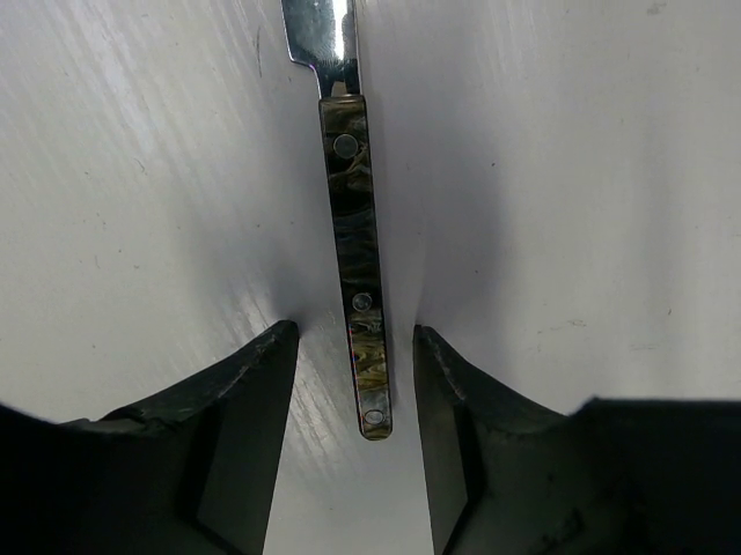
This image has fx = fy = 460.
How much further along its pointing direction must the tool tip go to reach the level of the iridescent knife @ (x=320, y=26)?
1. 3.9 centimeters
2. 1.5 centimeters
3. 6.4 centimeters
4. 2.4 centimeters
1
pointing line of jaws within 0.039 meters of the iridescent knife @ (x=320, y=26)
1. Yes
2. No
2
